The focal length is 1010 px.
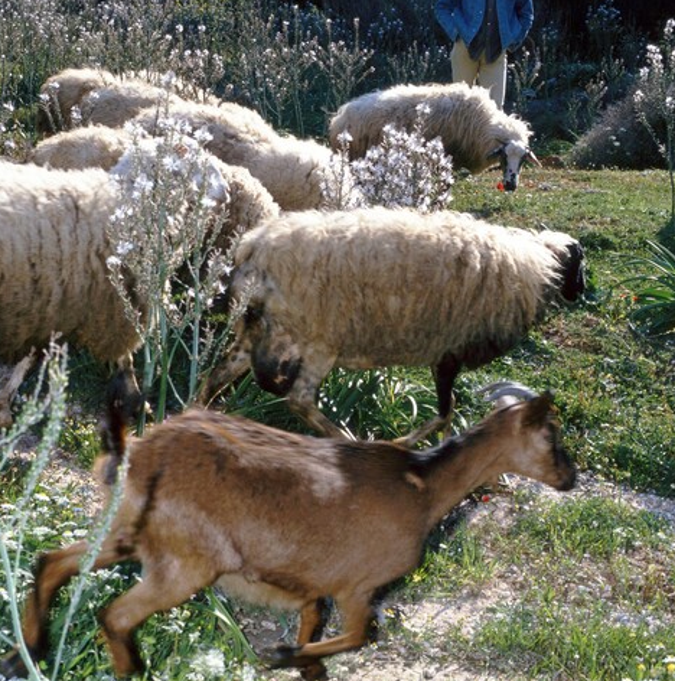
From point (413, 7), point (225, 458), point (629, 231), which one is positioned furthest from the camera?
point (413, 7)

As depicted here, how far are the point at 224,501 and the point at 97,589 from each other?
64 centimetres

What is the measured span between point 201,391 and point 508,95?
11.9 meters

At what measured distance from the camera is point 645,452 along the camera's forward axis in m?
5.23

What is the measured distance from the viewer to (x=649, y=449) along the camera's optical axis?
525 centimetres

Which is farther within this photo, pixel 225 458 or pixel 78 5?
pixel 78 5

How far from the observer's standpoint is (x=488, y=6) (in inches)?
367

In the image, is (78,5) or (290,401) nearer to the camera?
(290,401)

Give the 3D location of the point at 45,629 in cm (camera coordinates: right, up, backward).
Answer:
(-85, -84, -294)

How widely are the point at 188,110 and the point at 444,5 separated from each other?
340 cm

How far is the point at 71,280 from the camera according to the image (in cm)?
478

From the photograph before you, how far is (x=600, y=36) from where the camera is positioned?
1745 cm

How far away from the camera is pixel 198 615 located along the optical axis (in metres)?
3.50

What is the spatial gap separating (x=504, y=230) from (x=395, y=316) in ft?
2.89

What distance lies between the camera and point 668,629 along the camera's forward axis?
379 cm

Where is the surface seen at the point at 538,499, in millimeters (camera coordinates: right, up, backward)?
(937, -742, -4788)

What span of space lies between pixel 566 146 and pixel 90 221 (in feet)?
31.6

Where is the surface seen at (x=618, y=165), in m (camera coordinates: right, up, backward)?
(3.37, 2.11, -12.25)

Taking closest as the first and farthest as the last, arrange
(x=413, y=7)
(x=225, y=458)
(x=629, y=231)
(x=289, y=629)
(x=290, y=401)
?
(x=225, y=458)
(x=289, y=629)
(x=290, y=401)
(x=629, y=231)
(x=413, y=7)

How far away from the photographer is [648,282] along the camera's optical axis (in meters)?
7.02

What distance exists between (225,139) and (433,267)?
283 cm

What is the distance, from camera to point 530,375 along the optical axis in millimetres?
5913

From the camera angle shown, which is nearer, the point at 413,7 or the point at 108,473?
the point at 108,473
